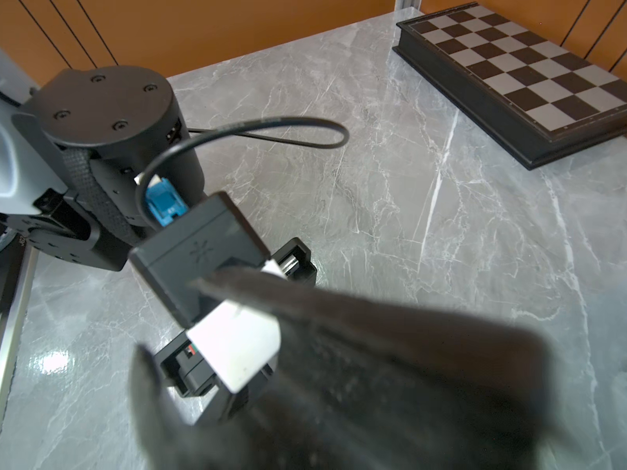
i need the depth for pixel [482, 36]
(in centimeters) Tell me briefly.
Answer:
Measured from the camera, pixel [482, 36] is 40 cm away.
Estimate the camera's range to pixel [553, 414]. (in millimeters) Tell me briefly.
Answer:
From the viewpoint of this photo, pixel [553, 414] is 198 mm away.
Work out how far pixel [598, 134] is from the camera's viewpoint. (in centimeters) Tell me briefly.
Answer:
Along the camera's viewing axis, pixel [598, 134] is 32 cm out.
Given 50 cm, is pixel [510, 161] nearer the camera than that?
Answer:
Yes.
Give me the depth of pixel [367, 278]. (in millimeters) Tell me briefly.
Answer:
From the lens, pixel [367, 278] is about 259 mm away.
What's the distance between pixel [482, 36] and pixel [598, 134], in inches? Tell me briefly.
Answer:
The straight-line distance between pixel [482, 36] and pixel [598, 134] is 8 in.
